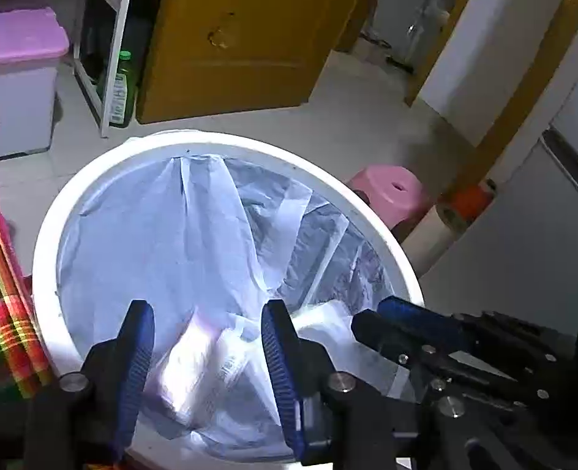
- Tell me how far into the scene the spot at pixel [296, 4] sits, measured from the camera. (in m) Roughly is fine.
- Close to 1.12 m.
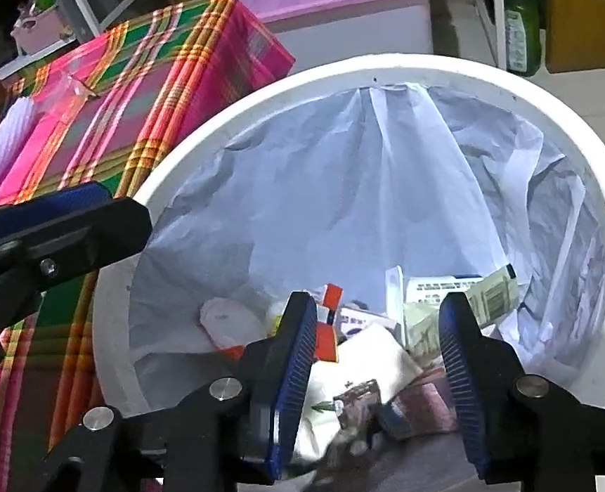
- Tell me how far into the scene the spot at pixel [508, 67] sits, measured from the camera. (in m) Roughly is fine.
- Close to 0.89 m.
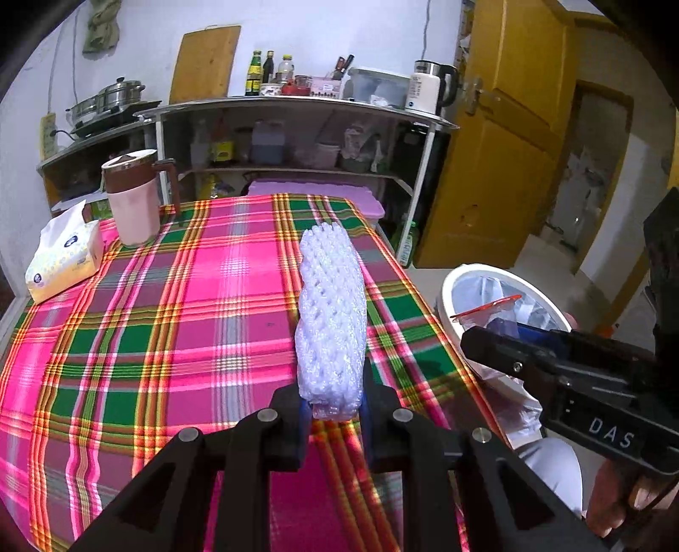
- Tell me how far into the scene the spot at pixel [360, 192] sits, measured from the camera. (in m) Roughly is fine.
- Close to 1.08 m.
